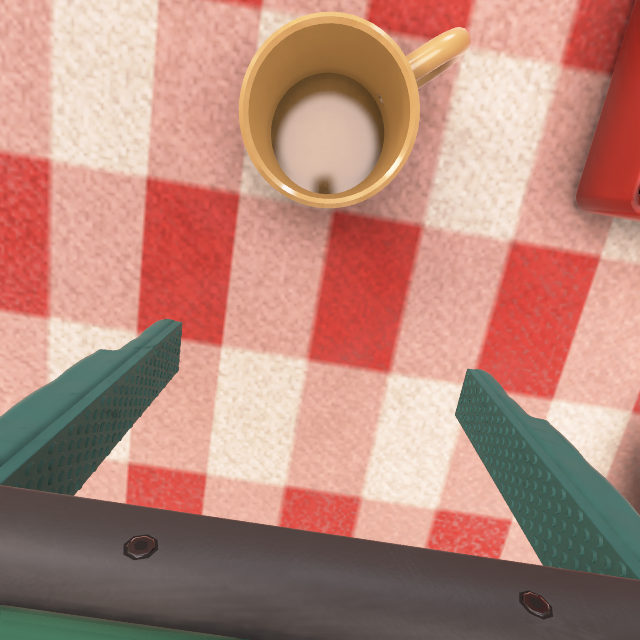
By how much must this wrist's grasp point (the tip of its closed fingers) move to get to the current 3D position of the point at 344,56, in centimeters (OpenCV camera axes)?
(1.1, -15.0, 1.2)

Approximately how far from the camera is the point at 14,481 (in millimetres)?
93

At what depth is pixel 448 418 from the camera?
31.1cm

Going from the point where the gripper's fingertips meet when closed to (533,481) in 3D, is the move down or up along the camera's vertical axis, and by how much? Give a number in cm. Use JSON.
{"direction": "down", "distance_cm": 2.6}

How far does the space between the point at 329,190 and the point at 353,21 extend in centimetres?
9.5

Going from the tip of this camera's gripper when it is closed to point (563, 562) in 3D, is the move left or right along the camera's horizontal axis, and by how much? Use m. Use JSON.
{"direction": "right", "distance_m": 0.061}

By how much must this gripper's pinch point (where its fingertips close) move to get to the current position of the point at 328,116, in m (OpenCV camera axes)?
(0.004, -0.137, 0.048)

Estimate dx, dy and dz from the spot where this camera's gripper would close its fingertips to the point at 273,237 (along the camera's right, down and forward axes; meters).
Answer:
(-0.029, -0.073, 0.072)

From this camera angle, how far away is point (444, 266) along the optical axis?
28.3cm

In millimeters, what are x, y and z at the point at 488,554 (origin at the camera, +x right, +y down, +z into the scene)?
(126, 176, 341)

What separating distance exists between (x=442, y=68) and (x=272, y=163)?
9.7 cm

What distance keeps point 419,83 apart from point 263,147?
8.9 cm

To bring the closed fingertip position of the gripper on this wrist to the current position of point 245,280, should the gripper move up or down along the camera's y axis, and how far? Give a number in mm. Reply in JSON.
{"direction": "up", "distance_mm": 47}

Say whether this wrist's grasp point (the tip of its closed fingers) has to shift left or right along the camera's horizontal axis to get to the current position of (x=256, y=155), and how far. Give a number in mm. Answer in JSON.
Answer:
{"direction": "left", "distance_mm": 28}

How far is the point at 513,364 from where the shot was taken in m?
0.30

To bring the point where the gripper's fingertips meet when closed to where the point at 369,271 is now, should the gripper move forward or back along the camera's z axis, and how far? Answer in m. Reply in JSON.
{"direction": "forward", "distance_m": 0.077}

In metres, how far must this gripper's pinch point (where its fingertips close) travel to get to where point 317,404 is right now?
0.11

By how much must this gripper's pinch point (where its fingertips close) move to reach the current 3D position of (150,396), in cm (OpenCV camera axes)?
(-6.5, 0.7, -3.4)

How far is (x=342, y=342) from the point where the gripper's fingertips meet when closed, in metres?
0.09

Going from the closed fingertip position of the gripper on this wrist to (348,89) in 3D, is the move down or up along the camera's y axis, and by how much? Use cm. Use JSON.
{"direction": "up", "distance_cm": 15.0}
